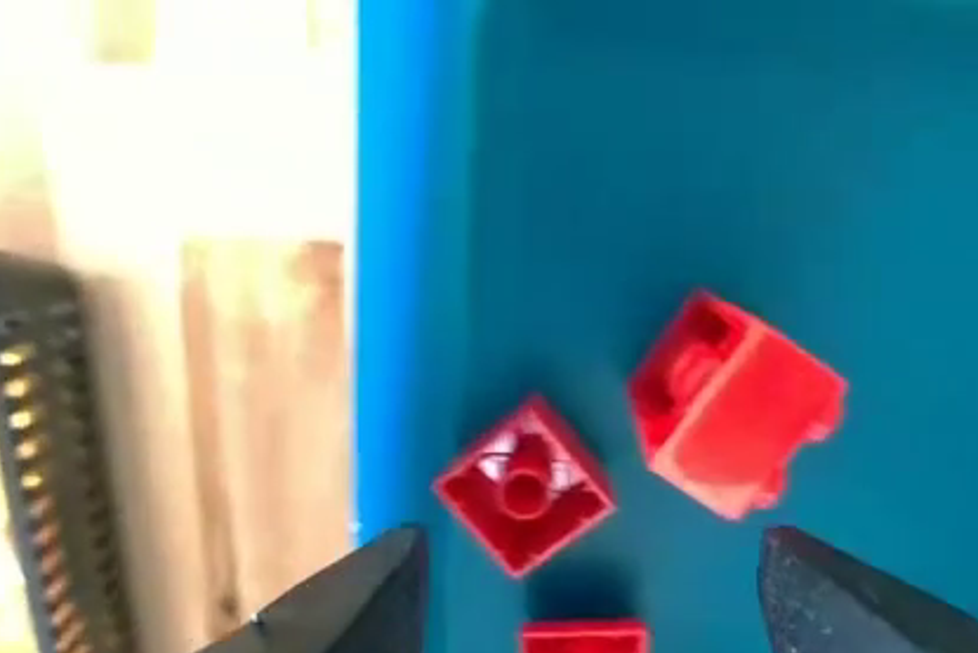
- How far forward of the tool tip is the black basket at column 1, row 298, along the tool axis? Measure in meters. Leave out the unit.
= 0.061
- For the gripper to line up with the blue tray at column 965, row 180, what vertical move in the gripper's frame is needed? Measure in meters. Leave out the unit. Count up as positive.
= 0.050
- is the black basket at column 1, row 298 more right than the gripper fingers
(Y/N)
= N
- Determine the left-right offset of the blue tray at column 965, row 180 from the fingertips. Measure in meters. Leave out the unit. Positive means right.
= 0.093
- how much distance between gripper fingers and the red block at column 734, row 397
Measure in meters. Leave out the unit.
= 0.041
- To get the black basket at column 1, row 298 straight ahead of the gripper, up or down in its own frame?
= up
